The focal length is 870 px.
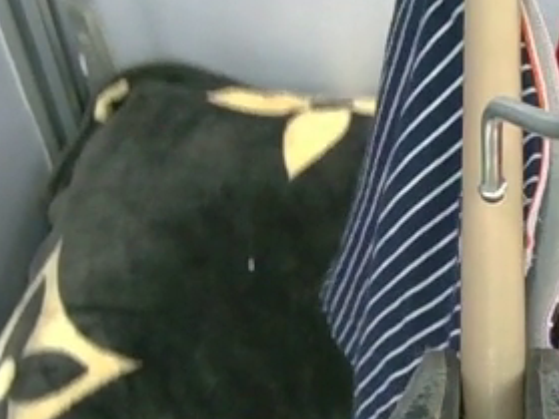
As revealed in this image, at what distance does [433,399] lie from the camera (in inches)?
4.42

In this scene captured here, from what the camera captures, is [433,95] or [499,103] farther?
[433,95]

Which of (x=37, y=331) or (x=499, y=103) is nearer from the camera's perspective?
(x=499, y=103)

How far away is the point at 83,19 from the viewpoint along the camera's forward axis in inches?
25.59

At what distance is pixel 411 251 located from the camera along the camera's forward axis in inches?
7.39

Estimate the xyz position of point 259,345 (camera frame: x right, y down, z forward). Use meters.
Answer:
(-0.009, 0.076, 0.495)

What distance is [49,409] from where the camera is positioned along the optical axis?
0.518 meters

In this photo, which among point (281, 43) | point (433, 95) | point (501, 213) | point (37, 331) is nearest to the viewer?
point (501, 213)

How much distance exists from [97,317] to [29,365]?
0.048 meters

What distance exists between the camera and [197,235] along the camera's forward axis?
0.530 metres

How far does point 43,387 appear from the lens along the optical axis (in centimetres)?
52.1

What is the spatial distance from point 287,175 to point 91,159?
0.150m

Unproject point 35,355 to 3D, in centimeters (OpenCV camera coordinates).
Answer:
(-13.2, 8.3, 53.1)

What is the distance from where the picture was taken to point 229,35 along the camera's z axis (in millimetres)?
653

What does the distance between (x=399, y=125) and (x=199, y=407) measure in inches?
13.24

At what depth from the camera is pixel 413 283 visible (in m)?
0.185

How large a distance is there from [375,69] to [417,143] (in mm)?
465

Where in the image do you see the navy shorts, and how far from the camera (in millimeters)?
(417, 215), 186 millimeters
